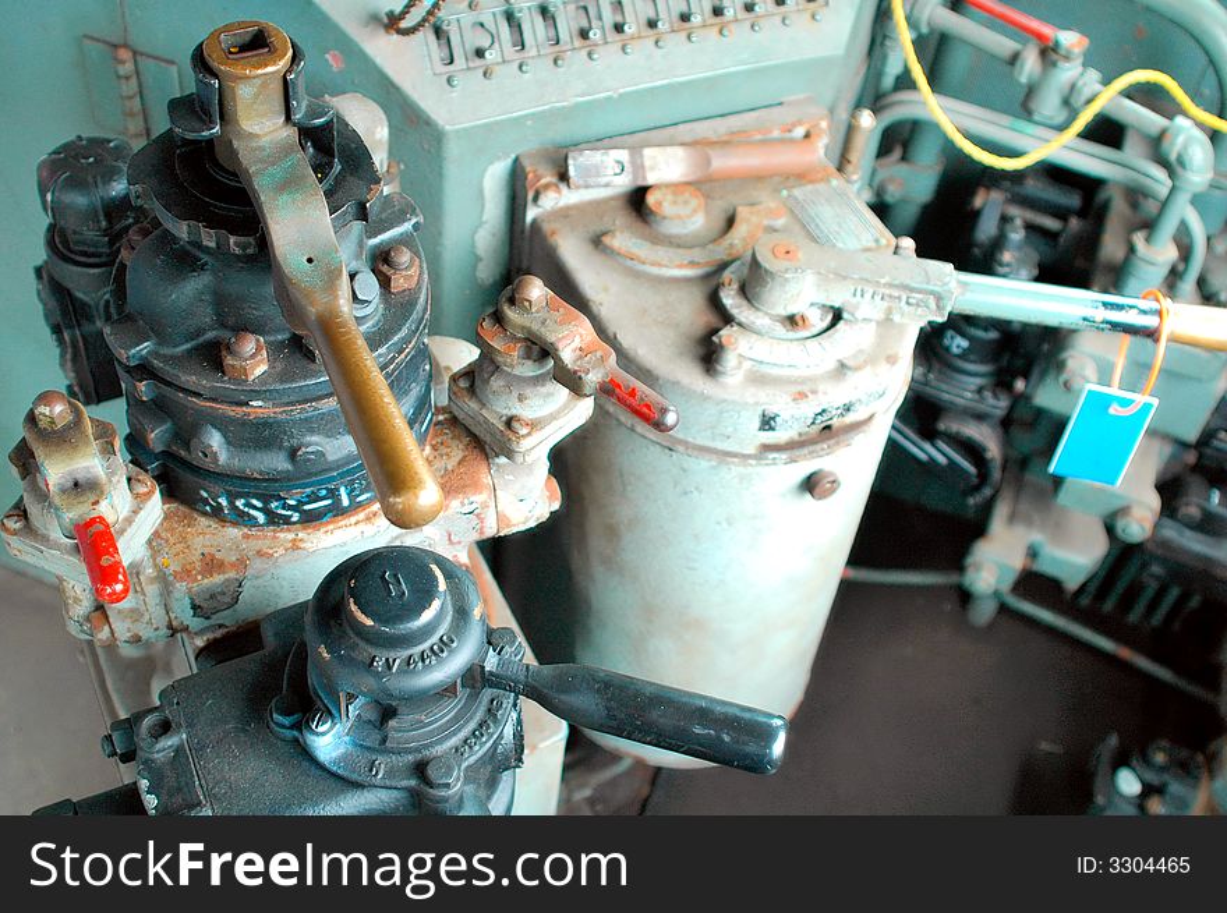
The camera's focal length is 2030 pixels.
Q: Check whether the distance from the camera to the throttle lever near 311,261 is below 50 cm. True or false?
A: false
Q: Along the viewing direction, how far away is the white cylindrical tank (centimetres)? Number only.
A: 114.0
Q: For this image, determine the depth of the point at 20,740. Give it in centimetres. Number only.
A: 135.2
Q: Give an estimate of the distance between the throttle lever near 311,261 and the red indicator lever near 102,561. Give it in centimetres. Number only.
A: 17.5
